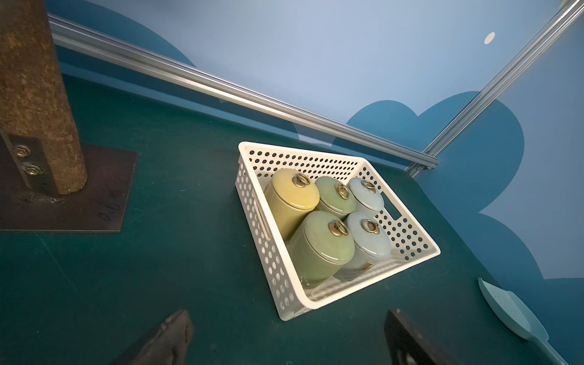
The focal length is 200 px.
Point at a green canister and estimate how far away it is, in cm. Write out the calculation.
Position in the image: (321, 245)
Opposite edges: (301, 224), (336, 271)
Apparent span = √((336 - 301)² + (271 - 224)²) = 59 px
True span ≈ 7.1 cm
Depth = focal length × true span / apparent span = 200 × 7.1 / 59 = 24.1 cm
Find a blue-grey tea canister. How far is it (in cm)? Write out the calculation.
Position in the image: (372, 240)
Opposite edges: (360, 274), (372, 217)
Apparent span = √((372 - 360)² + (274 - 217)²) = 58 px
True span ≈ 8.3 cm
Depth = focal length × true span / apparent span = 200 × 8.3 / 58 = 28.6 cm
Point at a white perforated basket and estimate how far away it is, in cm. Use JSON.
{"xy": [262, 158], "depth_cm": 36.2}
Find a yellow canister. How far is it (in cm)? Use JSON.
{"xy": [293, 196], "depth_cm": 28.1}
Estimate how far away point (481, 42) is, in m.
0.536
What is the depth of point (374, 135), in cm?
62.6
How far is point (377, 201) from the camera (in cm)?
36.8
